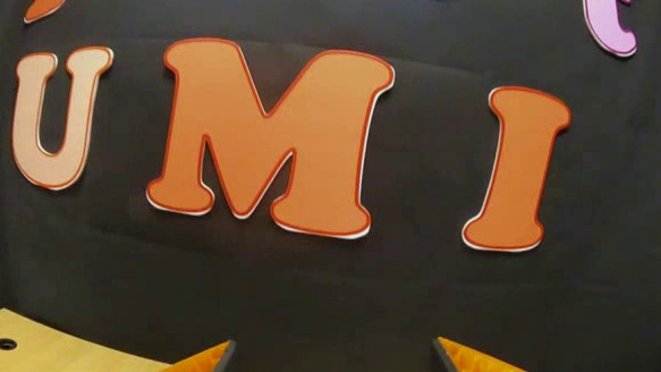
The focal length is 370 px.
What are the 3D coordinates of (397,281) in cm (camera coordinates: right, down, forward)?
(10.5, 17.1, 54.9)

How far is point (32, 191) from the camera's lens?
510mm

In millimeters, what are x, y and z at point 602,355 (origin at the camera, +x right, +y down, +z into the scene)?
(596, 420, 545)

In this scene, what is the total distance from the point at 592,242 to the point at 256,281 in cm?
61.3

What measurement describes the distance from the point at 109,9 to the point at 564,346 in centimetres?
116.0

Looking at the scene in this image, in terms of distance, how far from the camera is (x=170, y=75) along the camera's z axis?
49.9 cm

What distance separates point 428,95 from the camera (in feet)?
1.689

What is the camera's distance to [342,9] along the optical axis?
19.78 inches

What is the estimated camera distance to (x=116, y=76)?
0.497 meters

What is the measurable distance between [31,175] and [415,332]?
2.523 feet

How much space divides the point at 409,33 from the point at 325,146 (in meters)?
0.241

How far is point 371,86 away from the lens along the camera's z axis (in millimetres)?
505

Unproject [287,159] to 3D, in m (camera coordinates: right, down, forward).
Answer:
(-0.060, -0.042, 0.506)

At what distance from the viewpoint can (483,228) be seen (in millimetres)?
539

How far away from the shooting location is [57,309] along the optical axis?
54.6 cm

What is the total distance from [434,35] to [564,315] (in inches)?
25.16

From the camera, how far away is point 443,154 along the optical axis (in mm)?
524

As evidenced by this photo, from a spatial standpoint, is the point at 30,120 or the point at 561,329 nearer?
the point at 30,120

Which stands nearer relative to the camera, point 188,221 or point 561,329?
point 188,221

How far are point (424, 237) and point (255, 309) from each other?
0.976 feet
